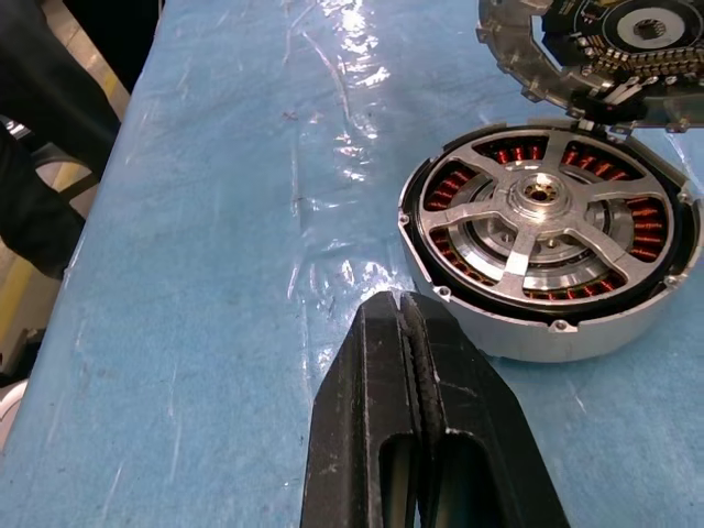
- depth to the spoked rotor at (x=538, y=199): 14.4 cm
- nearer the camera, pixel (x=589, y=58) or pixel (x=356, y=136): pixel (x=589, y=58)
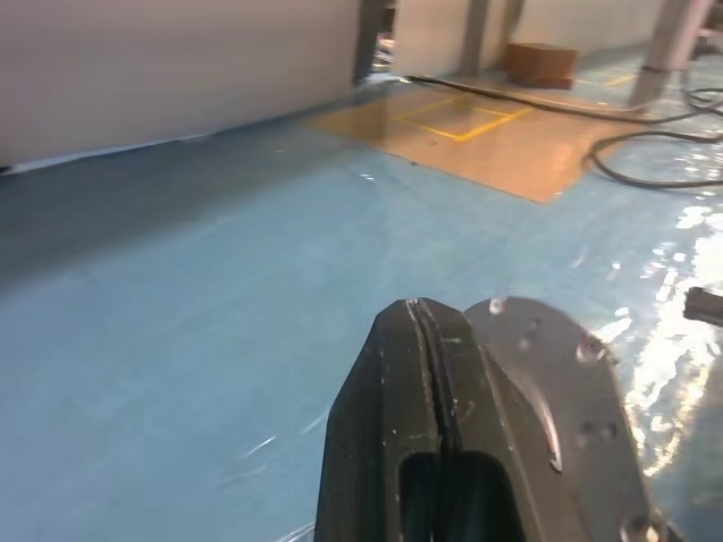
- depth to pixel (x=707, y=339): 25.5 cm
- nearer the camera, the grey rounded plate at (x=543, y=373) or pixel (x=321, y=263): the grey rounded plate at (x=543, y=373)
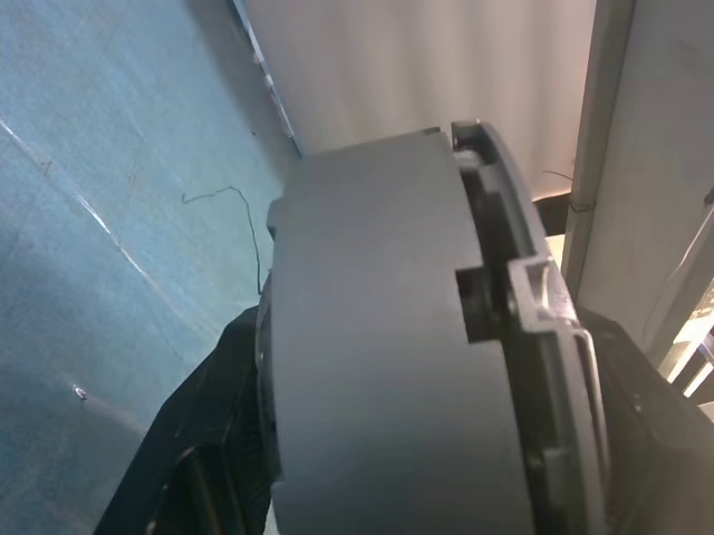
- depth to pixel (x=314, y=312): 6.2 cm
- nearer the camera, pixel (x=249, y=125) or the puck at (x=379, y=368): the puck at (x=379, y=368)
